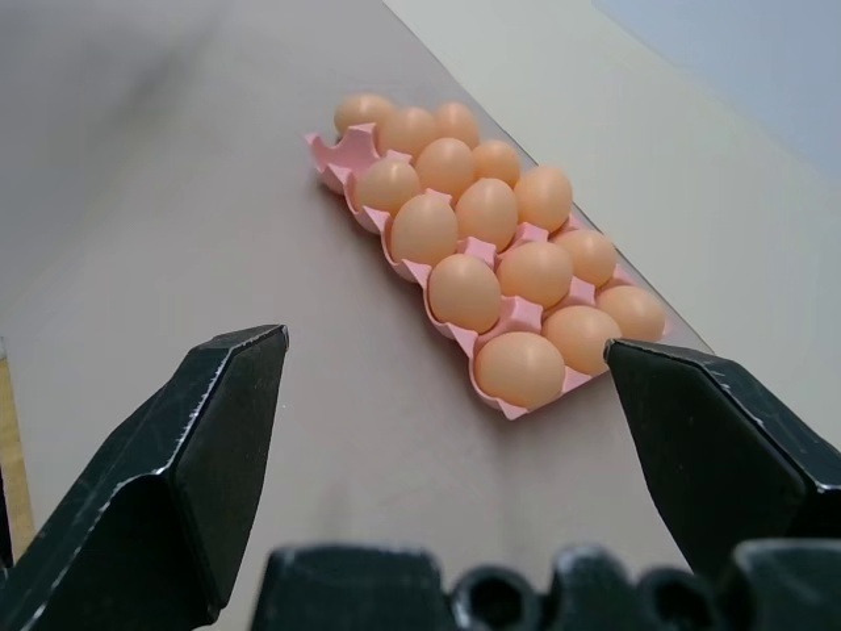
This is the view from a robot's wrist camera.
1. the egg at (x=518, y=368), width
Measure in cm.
about 4.2 cm
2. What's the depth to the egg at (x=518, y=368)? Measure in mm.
about 247 mm
